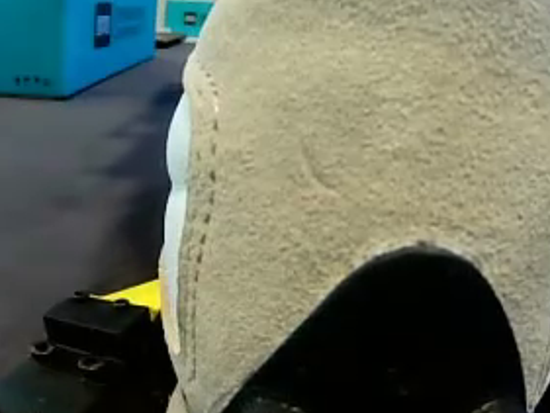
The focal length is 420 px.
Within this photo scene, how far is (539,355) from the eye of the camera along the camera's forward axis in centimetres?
6.0

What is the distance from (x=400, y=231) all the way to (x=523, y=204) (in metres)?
0.02

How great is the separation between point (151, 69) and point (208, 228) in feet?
1.89

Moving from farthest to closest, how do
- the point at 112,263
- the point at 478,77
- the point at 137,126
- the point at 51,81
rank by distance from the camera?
1. the point at 51,81
2. the point at 137,126
3. the point at 112,263
4. the point at 478,77

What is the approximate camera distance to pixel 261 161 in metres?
0.06

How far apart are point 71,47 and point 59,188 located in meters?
0.24

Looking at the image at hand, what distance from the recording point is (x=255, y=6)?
0.06 m

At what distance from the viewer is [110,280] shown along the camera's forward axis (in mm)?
157

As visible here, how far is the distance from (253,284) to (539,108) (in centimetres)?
5.2

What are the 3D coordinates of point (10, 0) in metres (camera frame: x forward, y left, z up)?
(0.337, 0.295, 0.192)

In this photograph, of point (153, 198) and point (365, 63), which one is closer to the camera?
point (365, 63)

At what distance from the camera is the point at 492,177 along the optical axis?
5.5 cm

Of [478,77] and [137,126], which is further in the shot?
[137,126]

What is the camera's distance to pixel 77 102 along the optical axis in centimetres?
38.5

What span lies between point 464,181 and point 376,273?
1.8cm

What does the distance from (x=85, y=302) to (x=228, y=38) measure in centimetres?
7.1

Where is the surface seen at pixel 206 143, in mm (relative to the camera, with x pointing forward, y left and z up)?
(64, 11, 9)

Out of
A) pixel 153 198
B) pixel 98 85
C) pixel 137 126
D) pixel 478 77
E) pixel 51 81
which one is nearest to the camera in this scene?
pixel 478 77

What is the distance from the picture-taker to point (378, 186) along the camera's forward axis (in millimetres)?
58

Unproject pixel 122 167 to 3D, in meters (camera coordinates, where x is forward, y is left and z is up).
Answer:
(0.257, 0.100, 0.021)

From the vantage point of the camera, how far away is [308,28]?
0.06 metres

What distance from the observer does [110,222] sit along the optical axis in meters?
0.20

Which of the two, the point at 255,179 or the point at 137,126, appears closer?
the point at 255,179
